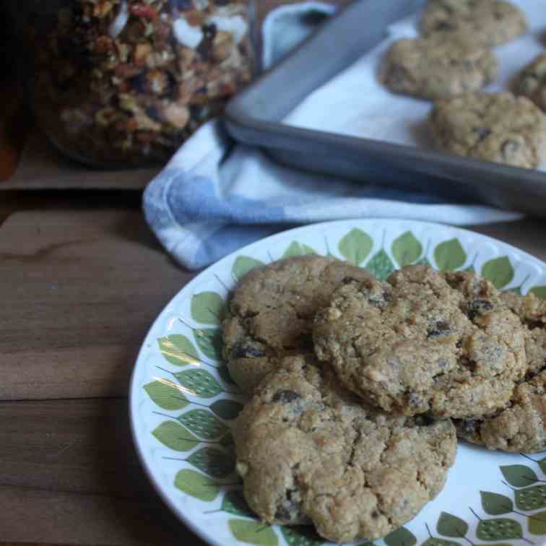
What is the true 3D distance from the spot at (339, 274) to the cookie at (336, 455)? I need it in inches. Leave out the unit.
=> 3.9
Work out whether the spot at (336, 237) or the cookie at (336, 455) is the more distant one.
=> spot at (336, 237)
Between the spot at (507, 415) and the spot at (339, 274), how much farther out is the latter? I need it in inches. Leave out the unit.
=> 2.4
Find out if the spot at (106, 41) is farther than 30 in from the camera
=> no
